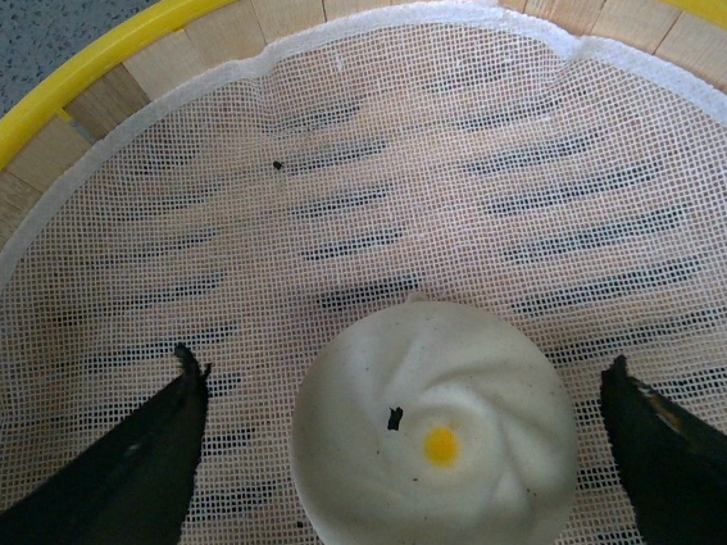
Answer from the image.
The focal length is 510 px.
Q1. What depth does the camera see pixel [308, 195] at?
A. 13.8 cm
B. 24.4 cm
A1. A

Q2. Report the depth value at pixel [507, 83].
A. 14.0 cm
B. 59.4 cm
C. 28.8 cm
A2. A

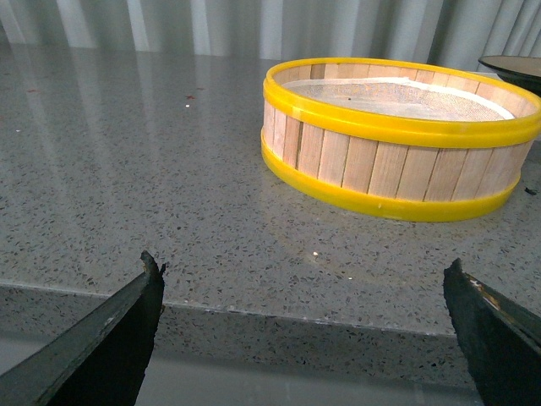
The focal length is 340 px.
Q3. What depth does the camera see pixel [340, 119] at?
A. 10.2 cm
B. 41.5 cm
C. 5.1 cm
D. 20.6 cm
A3. D

Q4. Report the depth value at pixel [340, 148].
A. 12.3 cm
B. 7.0 cm
C. 21.5 cm
A4. C

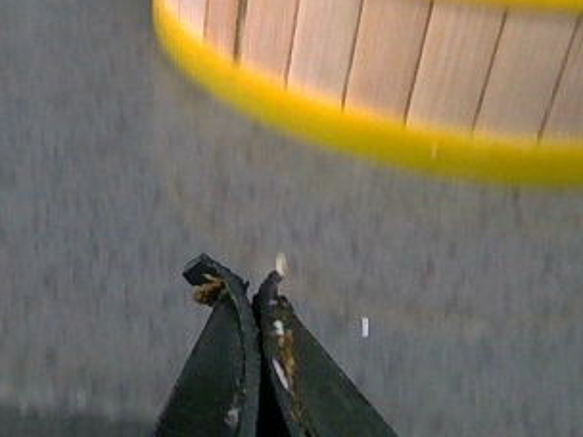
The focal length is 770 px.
Q5. What depth does the camera see pixel [424, 64] at?
A. 38.7 cm
B. 20.6 cm
C. 11.0 cm
D. 72.7 cm
A5. B

Q6. Report the depth value at pixel [68, 112].
A. 11.9 cm
B. 23.3 cm
C. 6.1 cm
A6. B

